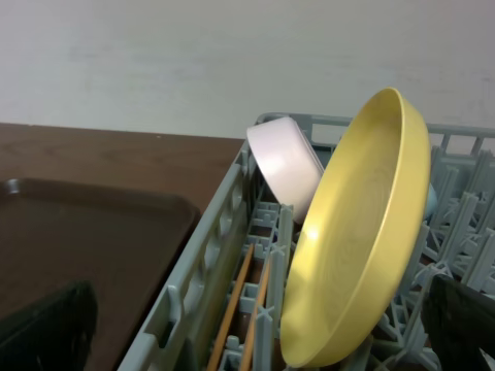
How far do I shift left or right to line up with the dark brown serving tray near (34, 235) (cm)?
left: 25.1 centimeters
What's the camera's distance to the yellow plate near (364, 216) (cm)?
25.0 centimeters
Is the fingertip distance to the chopstick near (233, 295) shorter than 50 centimeters?
yep
do i go right to grab the yellow plate?
yep
Estimate how much forward motion is left before the fingertips draw level with the dark brown serving tray. In cm, please.
24.5 centimeters
